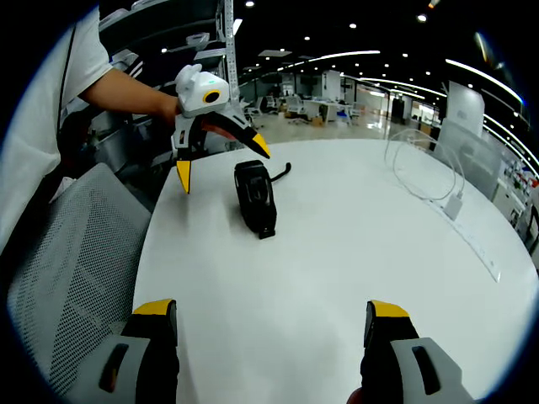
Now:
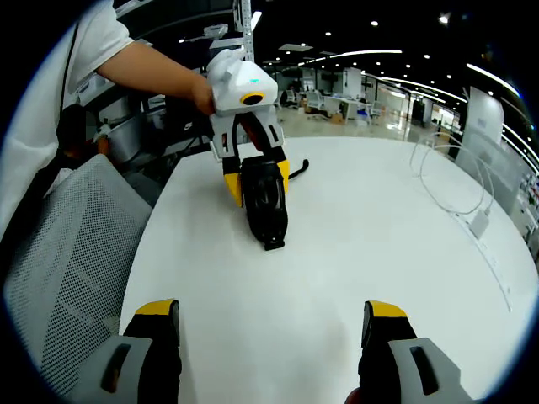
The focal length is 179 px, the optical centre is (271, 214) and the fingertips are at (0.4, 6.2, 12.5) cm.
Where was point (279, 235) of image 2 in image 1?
[270, 225]
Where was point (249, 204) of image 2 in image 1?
[243, 199]
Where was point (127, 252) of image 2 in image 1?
[130, 255]
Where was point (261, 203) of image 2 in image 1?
[254, 198]
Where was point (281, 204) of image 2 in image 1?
[270, 200]
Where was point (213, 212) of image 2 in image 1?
[209, 212]
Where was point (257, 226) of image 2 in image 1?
[250, 219]
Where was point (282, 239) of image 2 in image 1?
[273, 228]
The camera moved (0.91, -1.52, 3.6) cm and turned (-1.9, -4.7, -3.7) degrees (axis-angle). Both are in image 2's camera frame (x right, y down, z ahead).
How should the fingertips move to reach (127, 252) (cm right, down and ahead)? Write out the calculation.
Match in image 1: (130, 255)
Lens distortion: too large to triangulate
Estimated depth ≈ 21.4 cm
Right of the camera ≈ -23.2 cm
Down from the camera ≈ 6.1 cm
Offset = (right, down, depth) - fingertips = (-23.2, 6.1, 21.4) - (0.4, 6.2, 12.5) = (-23.6, -0.1, 8.9) cm
If I closed now, would that point be between the fingertips? no
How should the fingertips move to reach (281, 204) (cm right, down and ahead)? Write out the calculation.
Match in image 1: (270, 200)
Lens distortion: small
With the camera's turn undone = (270, 200) rotated by (1.9, 4.7, 3.7) degrees = (286, 194)
Parallax in y = 194 - 204 = -10 px
Pixels from centre = 194 - 214 = -20 px
Depth = (focal length * move down - pixels from centre * move ahead) / parallax = (179 * (-1.52) - (-20) * 3.6) / (-10) = (-272.08 - (-72)) / (-10) = -200.08 / (-10) = 20.0 cm
Right of the camera = (x - centre x) * depth / focal length = (281 - 271) * 20.0 / 179 = 1.1 cm
Down from the camera = (y - centre y) * depth / focal length = (204 - 214) * 20.0 / 179 = -1.1 cm
Offset = (right, down, depth) - fingertips = (1.1, -1.1, 20.0) - (0.4, 6.2, 12.5) = (0.7, -7.3, 7.5) cm
If I closed now, would that point be between the fingertips? no
